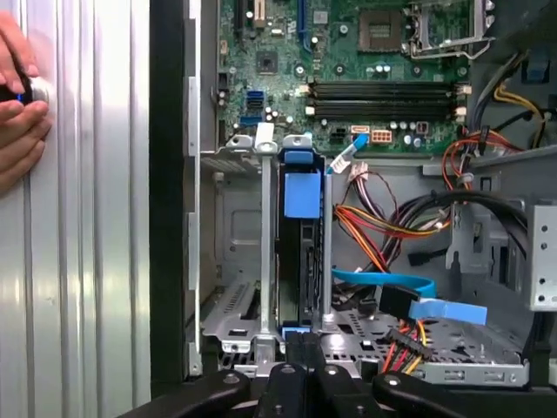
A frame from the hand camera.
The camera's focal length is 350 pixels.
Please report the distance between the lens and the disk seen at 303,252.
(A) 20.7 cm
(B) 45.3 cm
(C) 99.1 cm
A
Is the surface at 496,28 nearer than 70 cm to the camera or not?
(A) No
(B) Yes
B
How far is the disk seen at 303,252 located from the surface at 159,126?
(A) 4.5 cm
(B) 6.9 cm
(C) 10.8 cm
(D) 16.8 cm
C
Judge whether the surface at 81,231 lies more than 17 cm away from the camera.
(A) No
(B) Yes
B
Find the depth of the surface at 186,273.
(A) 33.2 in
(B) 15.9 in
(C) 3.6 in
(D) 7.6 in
D
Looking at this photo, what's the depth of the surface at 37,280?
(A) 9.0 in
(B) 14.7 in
B
